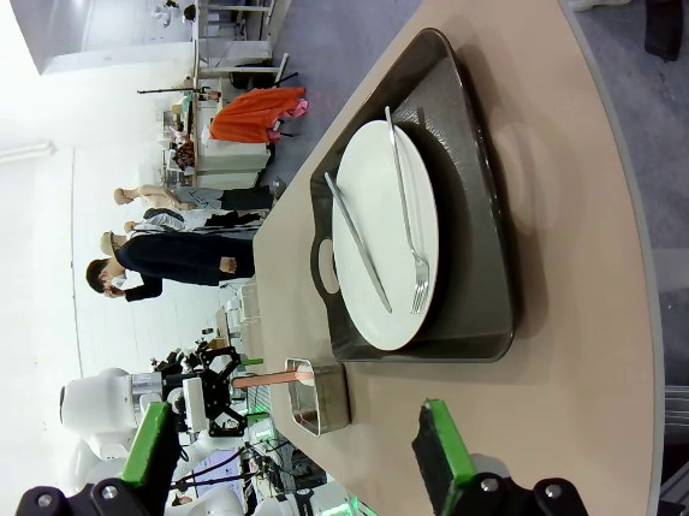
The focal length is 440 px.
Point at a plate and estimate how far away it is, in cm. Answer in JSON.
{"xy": [382, 230], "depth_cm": 49.1}
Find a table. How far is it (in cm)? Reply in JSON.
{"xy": [593, 302], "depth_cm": 24.3}
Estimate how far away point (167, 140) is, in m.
4.090
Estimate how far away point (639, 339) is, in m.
0.208
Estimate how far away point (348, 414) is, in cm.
67.7
